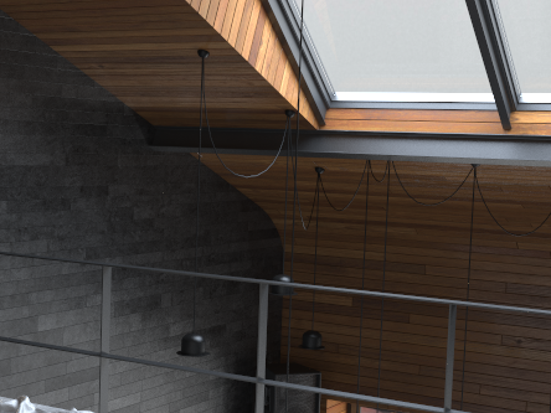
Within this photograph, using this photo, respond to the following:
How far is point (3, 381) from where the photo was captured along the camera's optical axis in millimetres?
6998

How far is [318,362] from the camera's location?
10179 mm

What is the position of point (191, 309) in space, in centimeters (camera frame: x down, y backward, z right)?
(84, -895, -69)

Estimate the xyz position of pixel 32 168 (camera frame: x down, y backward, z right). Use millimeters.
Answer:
(-252, -7141, -1590)

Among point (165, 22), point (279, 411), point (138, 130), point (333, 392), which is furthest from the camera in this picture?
point (279, 411)

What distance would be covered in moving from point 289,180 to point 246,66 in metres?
2.18

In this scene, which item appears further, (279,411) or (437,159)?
(279,411)

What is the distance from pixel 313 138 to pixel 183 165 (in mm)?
1416

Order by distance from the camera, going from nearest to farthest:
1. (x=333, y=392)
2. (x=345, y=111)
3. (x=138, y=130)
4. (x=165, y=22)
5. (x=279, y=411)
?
(x=333, y=392) < (x=165, y=22) < (x=345, y=111) < (x=138, y=130) < (x=279, y=411)

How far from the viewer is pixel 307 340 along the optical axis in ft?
27.8

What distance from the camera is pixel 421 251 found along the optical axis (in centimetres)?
958

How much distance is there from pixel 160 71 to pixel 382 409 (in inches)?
180

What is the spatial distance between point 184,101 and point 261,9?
1077mm

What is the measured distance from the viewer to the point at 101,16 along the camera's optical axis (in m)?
6.59

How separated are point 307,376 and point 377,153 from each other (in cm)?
298

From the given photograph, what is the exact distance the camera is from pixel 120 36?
6818mm

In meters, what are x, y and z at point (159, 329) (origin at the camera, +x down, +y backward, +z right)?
(0.96, -8.55, -0.91)

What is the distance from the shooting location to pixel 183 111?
7873mm

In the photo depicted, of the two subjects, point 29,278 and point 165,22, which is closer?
point 165,22

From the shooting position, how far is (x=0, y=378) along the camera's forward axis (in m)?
6.97

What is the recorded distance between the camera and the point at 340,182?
8.70 meters

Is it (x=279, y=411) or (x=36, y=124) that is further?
(x=279, y=411)

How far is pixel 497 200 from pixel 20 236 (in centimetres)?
353
